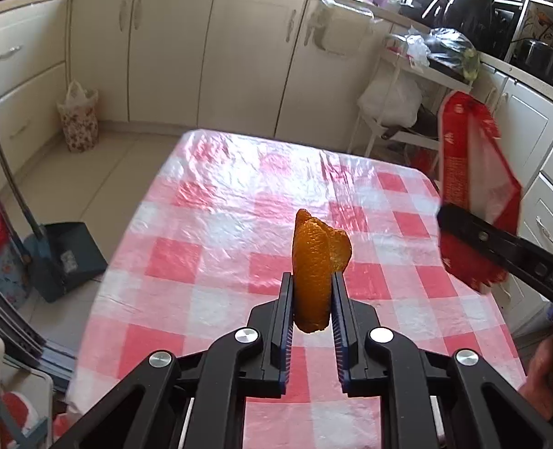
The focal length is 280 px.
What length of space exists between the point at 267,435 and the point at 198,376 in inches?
6.68

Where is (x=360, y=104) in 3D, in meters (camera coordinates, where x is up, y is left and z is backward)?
(0.486, -0.334, -1.031)

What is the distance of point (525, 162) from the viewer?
64.0 centimetres

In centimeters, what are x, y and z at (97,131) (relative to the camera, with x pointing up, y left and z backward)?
(43.4, 90.0, -113.5)

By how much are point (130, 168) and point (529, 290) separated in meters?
1.527

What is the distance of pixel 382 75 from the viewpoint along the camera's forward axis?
915 millimetres

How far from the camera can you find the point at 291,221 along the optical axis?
381 millimetres

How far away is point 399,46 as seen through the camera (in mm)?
792

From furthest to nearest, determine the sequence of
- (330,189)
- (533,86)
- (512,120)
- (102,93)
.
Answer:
(102,93) > (512,120) > (533,86) > (330,189)

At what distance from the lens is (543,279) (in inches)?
3.14

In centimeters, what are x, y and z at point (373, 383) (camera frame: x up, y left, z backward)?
(-4.3, -2.4, -6.4)

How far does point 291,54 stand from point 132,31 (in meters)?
0.729

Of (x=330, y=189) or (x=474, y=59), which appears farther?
(x=474, y=59)

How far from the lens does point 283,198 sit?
1.356 ft

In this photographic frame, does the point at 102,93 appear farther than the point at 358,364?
Yes

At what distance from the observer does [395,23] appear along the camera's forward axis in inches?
34.28

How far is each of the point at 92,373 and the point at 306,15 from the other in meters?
1.222

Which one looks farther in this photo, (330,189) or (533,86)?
(533,86)

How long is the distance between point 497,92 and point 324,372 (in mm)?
1133

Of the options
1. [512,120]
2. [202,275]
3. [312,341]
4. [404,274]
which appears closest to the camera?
[312,341]

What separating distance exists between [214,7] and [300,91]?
0.535m

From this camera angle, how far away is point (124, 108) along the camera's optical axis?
3.816 feet

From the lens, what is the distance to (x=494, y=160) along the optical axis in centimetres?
13.6
